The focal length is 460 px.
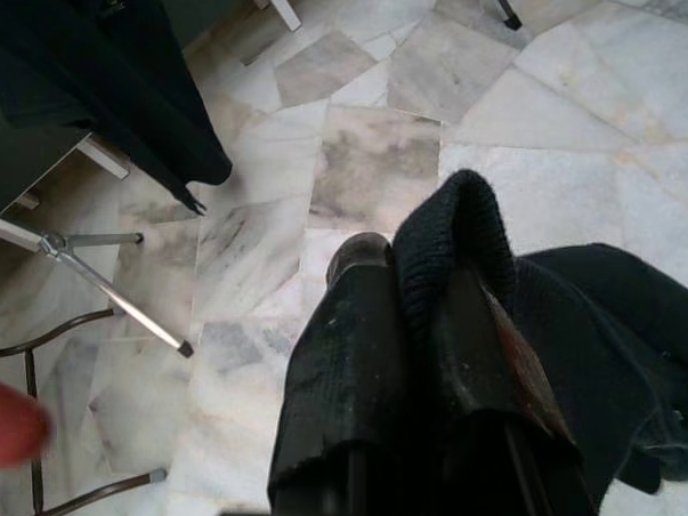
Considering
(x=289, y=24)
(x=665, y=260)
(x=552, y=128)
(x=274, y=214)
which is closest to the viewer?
(x=665, y=260)

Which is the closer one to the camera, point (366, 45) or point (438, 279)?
point (438, 279)

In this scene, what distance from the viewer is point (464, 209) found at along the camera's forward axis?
7.9 centimetres

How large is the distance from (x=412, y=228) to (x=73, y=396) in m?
1.269

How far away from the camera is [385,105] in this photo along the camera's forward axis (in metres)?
1.041

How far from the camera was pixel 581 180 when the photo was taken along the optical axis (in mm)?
788

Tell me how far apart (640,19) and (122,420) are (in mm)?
1338

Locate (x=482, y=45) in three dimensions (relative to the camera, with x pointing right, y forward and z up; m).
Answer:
(0.304, 0.991, 0.467)

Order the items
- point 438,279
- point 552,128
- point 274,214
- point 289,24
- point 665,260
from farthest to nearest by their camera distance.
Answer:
point 289,24 > point 274,214 > point 552,128 > point 665,260 > point 438,279

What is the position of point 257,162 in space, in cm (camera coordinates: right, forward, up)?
(-21.8, 115.5, 24.0)

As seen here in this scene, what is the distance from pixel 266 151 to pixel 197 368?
54.7 centimetres

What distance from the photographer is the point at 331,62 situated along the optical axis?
1.185 meters

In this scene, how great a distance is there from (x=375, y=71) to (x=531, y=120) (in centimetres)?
40.9

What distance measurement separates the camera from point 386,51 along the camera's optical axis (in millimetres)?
1110

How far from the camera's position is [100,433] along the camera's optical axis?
3.348 feet

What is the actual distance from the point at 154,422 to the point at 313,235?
51.6 centimetres

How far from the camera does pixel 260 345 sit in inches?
36.60

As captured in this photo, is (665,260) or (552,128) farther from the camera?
(552,128)

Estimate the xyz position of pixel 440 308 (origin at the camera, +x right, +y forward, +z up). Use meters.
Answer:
(0.013, 0.060, -0.007)

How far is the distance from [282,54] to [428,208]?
4.448 ft

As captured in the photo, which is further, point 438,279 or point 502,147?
point 502,147

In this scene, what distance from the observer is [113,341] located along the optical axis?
3.669 ft

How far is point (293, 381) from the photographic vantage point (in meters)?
0.063
